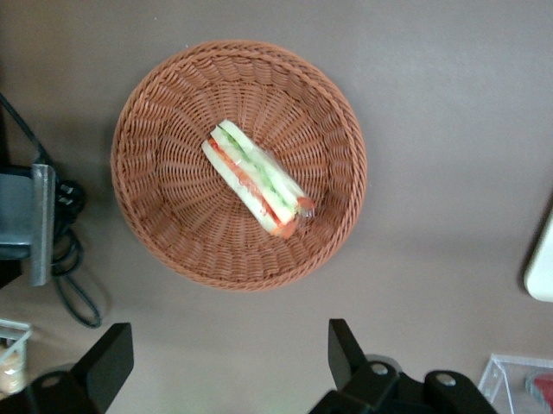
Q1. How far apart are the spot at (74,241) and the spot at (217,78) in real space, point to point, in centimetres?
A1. Approx. 30.1 cm.

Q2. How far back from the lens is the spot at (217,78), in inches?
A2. Approx. 14.9 in.

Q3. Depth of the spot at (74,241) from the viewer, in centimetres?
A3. Approx. 46.3 cm.

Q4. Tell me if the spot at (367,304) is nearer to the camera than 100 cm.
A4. Yes.

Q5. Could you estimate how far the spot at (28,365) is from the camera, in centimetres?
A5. Approx. 54.5 cm.

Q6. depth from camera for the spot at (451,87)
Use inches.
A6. Approx. 15.9 in.

